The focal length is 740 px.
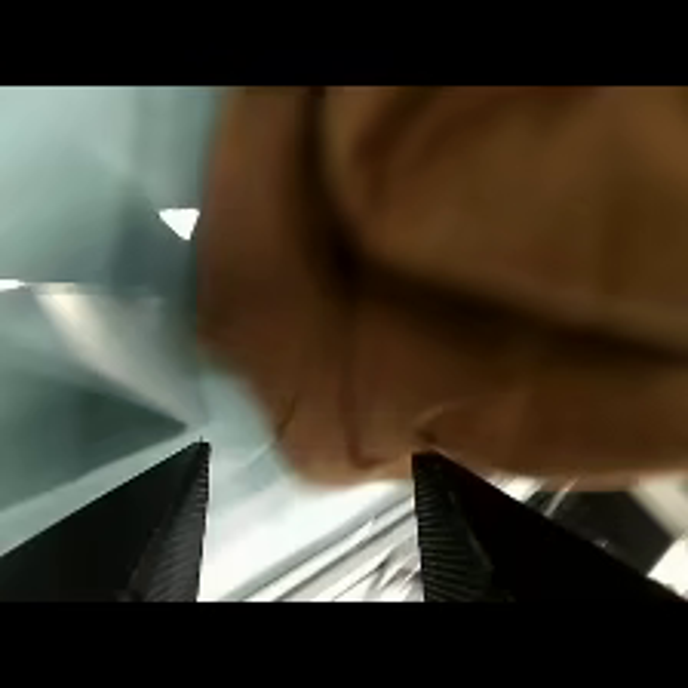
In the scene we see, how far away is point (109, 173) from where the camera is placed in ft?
0.371

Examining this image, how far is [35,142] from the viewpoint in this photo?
0.339 feet

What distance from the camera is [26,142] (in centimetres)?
10.3
